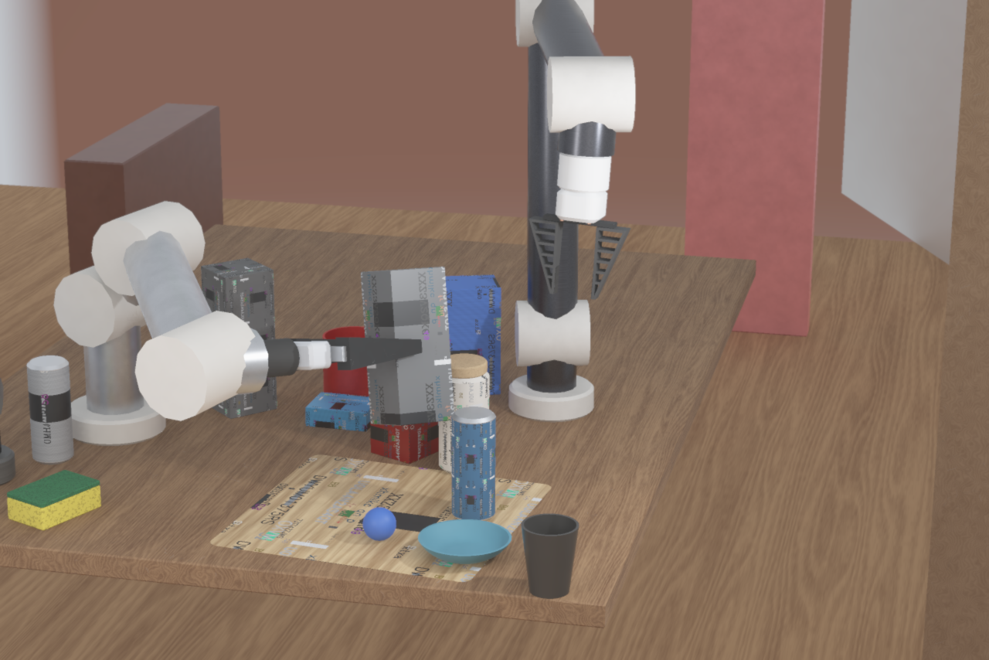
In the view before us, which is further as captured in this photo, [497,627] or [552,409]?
[497,627]

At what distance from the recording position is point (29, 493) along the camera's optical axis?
271.9cm

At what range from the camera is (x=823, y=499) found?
5.064 meters

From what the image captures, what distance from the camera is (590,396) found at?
121.62 inches

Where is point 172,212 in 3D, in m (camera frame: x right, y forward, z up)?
(-0.418, 2.920, 0.152)

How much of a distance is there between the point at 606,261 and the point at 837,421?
295.0 cm

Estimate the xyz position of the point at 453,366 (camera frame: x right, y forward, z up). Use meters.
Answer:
(-0.051, 2.833, -0.046)

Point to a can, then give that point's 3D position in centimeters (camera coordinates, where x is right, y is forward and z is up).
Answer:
(50, 409), at (-56.9, 288.1, -10.3)

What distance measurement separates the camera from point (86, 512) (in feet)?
9.025

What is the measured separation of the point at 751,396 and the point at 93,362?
3002 mm

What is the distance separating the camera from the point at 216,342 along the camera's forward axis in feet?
8.395

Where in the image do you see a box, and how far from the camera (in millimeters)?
(339,412), 3030 millimeters

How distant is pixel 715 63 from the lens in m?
6.028

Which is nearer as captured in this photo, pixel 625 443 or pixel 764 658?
pixel 625 443

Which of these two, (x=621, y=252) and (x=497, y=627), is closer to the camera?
(x=621, y=252)

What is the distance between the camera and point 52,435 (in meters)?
2.892

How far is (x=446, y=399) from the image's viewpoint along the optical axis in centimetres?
276.5

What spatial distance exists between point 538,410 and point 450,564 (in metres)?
0.495

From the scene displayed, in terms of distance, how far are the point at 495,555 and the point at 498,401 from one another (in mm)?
572
